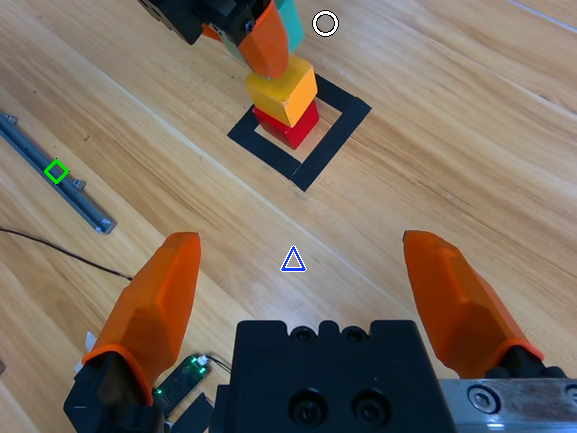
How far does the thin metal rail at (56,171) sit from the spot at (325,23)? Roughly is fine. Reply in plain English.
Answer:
The vector from the spot at (325,23) to the thin metal rail at (56,171) has a length of 32 centimetres.
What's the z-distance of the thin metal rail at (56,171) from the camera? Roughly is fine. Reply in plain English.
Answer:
Relative to the camera, the thin metal rail at (56,171) sits at a depth of 38 centimetres.
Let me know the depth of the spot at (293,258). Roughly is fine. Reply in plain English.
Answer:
Looking through the camera, the spot at (293,258) is about 32 centimetres away.
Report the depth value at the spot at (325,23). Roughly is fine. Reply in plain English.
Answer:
Measured from the camera, the spot at (325,23) is 36 centimetres away.
